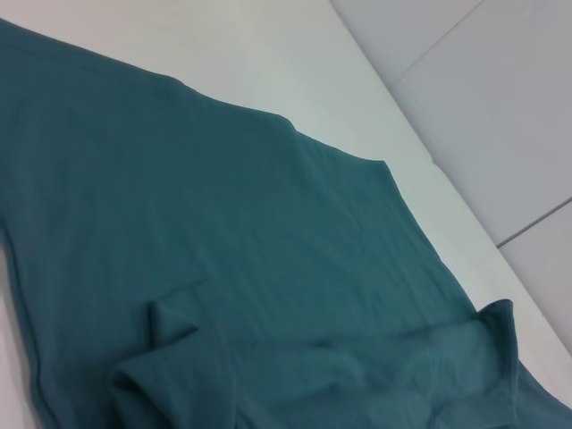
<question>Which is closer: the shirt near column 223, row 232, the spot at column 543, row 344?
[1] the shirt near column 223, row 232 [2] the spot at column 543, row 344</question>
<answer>1</answer>
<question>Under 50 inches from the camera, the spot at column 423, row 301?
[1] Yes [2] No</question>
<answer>1</answer>
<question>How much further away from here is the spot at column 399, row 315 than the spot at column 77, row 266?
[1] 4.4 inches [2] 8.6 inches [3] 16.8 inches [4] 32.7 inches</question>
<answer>2</answer>
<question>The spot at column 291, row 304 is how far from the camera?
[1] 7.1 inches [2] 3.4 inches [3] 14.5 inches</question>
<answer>3</answer>
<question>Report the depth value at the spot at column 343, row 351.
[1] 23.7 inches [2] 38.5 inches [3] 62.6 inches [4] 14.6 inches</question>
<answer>4</answer>
